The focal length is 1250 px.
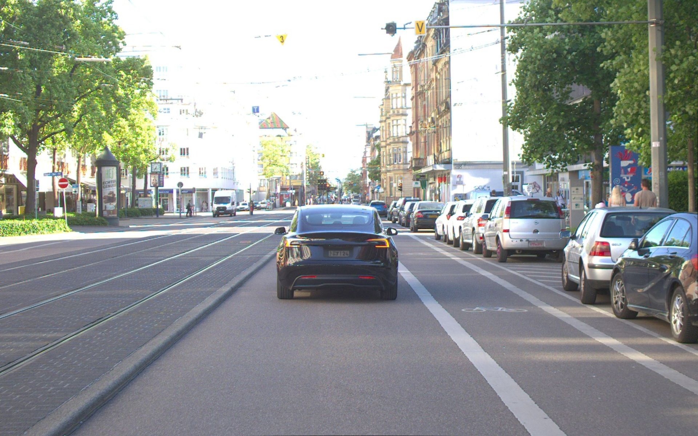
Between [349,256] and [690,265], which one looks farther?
[349,256]

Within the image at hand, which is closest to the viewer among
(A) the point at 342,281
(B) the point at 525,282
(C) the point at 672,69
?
(A) the point at 342,281

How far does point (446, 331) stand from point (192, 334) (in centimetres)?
314

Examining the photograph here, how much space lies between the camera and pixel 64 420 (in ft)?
27.7

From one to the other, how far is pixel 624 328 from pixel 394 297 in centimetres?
399

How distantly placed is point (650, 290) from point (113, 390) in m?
7.79

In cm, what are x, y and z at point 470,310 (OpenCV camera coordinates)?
(180, 140, 1807)

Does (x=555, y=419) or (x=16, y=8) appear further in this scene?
(x=16, y=8)

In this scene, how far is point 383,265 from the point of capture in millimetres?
17856

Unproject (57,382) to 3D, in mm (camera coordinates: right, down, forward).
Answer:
(-2407, 1397, 10377)

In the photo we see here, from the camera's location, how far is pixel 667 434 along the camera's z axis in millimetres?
8615

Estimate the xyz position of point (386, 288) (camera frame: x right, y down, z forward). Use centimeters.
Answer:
(58, 107, 1795)

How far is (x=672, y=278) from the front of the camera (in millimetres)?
14031

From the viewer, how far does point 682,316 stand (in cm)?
1385

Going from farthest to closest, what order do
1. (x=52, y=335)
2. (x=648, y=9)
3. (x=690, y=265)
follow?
(x=648, y=9)
(x=52, y=335)
(x=690, y=265)

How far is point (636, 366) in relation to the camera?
12.1 meters

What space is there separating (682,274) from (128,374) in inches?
241

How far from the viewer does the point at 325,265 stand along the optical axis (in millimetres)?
17780

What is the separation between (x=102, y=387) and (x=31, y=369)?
5.82ft

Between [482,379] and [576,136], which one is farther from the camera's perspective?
[576,136]

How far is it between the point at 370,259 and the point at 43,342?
567 cm

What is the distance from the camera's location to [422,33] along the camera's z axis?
30.6 metres

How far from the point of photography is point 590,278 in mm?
18844
